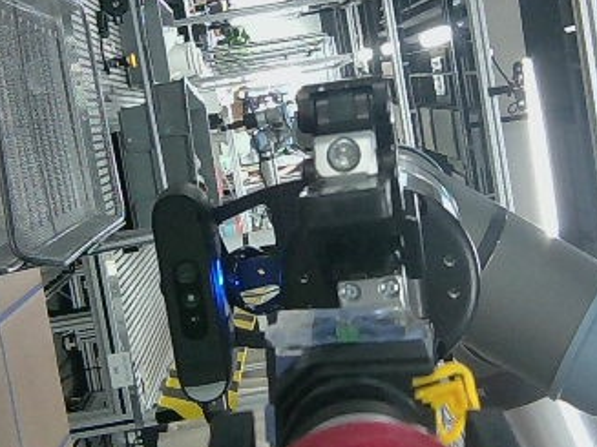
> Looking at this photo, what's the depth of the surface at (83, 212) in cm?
95
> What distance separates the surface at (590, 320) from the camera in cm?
43
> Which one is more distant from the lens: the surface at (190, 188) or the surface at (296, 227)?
surface at (190, 188)
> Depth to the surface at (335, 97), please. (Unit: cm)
23
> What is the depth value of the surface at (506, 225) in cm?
44
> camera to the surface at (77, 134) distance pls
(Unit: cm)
96
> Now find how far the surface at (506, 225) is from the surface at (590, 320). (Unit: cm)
6
